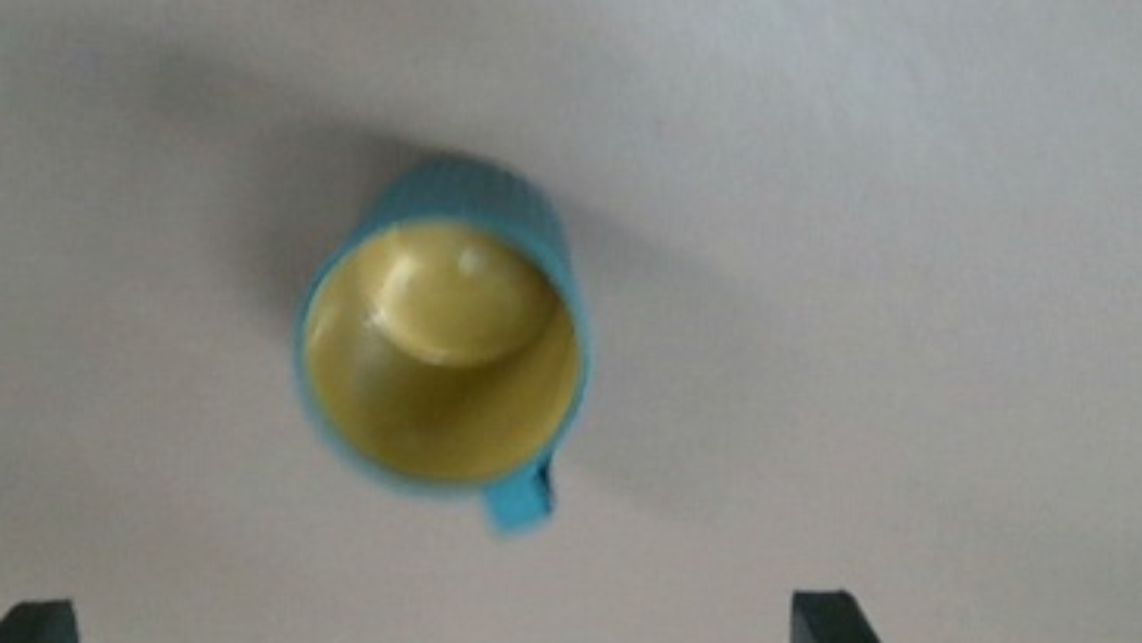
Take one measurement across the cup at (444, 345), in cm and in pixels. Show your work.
Physical span ≈ 10.5 cm
Edges: (406, 487), (492, 168)
Span in pixels = √((492 - 406)² + (487 - 168)²) = 330 px
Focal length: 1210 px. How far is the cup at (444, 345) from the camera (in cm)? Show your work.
Depth = focal length × physical span / span in pixels = 1210 × 10.5 / 330 = 38.5 cm
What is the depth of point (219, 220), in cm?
41.1
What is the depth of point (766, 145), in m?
0.403
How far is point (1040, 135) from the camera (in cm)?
40.1
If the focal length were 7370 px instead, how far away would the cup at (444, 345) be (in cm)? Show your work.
Depth = focal length × physical span / span in pixels = 7370 × 10.5 / 330 = 234.5 cm
